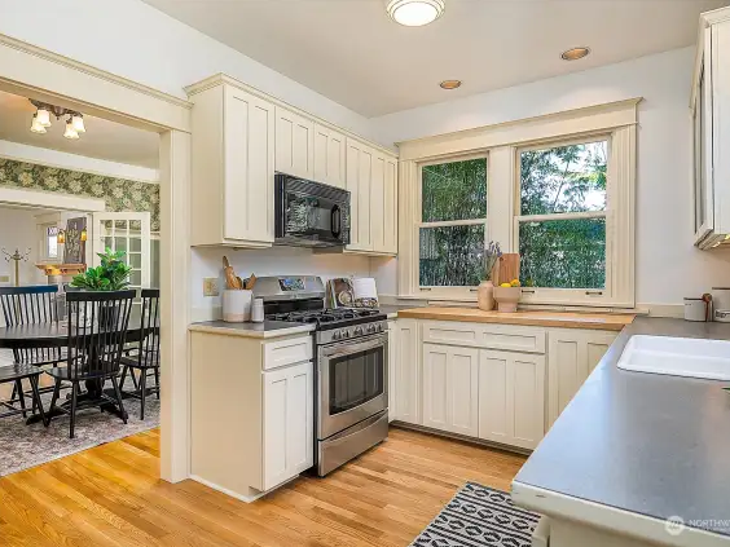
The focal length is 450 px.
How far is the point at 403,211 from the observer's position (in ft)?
13.9

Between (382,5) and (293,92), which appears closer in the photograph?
(382,5)

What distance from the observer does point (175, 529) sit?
2092 mm

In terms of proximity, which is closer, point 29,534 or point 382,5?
point 29,534

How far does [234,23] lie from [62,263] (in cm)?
579

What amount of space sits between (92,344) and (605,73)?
170 inches

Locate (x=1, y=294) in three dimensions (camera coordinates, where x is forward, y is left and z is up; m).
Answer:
(3.86, 3.21, -0.18)

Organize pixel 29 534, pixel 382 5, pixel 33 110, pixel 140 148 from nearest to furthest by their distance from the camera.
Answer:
pixel 29 534 < pixel 382 5 < pixel 33 110 < pixel 140 148

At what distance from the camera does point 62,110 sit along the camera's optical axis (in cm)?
389

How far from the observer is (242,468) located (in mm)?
2392

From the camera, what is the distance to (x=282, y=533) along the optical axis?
208 cm

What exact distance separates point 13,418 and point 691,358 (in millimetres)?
4612

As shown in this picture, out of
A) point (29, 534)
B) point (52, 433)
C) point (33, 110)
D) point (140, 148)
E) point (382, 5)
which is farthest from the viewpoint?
point (140, 148)

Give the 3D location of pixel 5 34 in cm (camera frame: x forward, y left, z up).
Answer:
(188, 154, 103)

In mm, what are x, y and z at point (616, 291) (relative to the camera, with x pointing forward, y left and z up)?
(3283, -1783, -129)

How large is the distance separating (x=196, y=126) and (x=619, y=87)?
2.91 m

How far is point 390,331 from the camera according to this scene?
3.43 metres

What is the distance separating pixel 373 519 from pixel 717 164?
224 cm

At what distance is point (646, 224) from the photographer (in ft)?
10.5

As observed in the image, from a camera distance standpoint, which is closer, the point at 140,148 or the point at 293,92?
the point at 293,92

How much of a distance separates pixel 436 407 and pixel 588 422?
2.59 metres

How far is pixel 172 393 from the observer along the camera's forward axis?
102 inches

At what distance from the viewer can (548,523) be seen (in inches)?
26.5
